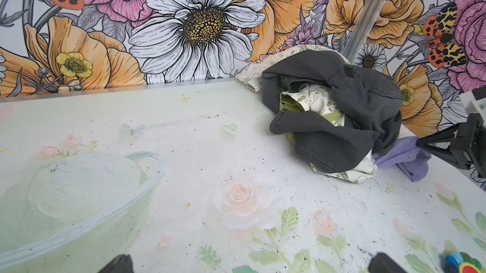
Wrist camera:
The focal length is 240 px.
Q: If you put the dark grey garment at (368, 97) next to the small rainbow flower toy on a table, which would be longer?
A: The dark grey garment
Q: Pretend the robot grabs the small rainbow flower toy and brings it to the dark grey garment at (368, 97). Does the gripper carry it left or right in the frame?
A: Left
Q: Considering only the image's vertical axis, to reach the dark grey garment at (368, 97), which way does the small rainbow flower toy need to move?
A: Up
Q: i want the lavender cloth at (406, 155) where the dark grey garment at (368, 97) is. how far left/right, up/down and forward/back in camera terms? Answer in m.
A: Left by 0.080m; up by 0.115m; forward by 0.004m
